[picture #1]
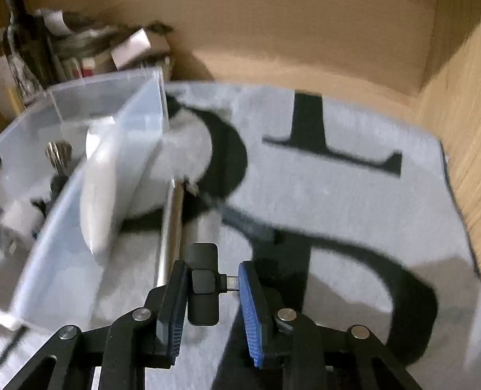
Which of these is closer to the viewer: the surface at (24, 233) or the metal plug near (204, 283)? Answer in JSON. {"answer": "metal plug near (204, 283)"}
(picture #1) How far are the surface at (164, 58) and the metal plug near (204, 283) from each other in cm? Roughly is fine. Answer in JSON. {"answer_cm": 37}
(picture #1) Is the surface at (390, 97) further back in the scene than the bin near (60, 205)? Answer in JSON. {"answer": true}
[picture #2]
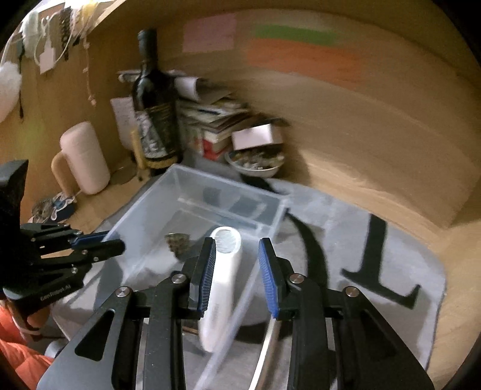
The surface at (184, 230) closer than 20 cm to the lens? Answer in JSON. {"answer": false}
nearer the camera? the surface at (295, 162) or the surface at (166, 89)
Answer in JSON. {"answer": "surface at (166, 89)"}
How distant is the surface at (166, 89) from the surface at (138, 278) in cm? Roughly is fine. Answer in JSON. {"answer_cm": 28}
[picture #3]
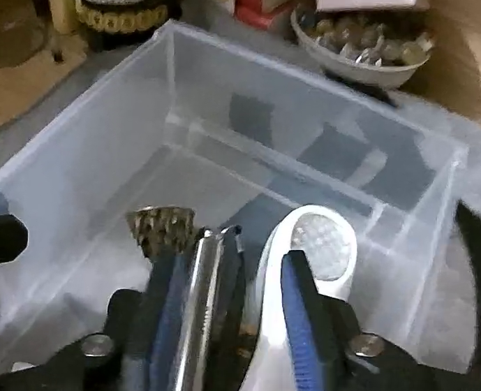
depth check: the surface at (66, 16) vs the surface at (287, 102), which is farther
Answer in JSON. {"answer": "surface at (66, 16)"}
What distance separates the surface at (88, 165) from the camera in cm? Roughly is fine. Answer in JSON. {"answer_cm": 20}
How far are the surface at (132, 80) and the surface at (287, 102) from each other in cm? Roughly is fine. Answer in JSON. {"answer_cm": 8}
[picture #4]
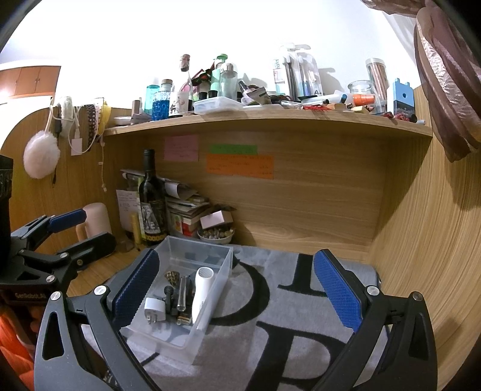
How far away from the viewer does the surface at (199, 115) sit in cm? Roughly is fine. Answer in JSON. {"answer_cm": 30}
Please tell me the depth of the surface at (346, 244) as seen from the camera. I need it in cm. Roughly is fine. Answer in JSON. {"answer_cm": 46}
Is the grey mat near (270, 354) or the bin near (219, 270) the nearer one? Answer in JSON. {"answer": "grey mat"}
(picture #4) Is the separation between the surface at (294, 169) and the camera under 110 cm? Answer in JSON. {"answer": true}
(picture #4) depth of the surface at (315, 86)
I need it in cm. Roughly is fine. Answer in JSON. {"answer_cm": 37}
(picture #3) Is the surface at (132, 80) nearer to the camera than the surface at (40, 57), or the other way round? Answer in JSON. {"answer": "surface at (132, 80)"}
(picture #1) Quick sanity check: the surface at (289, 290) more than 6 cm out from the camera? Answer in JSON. {"answer": true}
